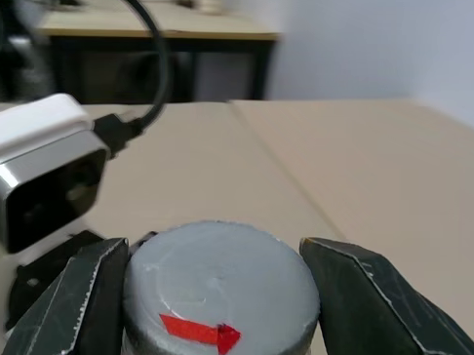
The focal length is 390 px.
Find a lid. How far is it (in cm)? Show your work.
Location: (217, 298)
Opposite edges: (124, 305), (319, 305)
Size in pixels = 319 - 124 = 195 px
Physical size ≈ 4.3 cm
Distance = focal length × physical size / size in pixels = 390 × 4.3 / 195 = 8.6 cm
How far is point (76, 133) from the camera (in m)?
0.132
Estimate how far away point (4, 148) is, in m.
0.119
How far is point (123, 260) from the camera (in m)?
0.093
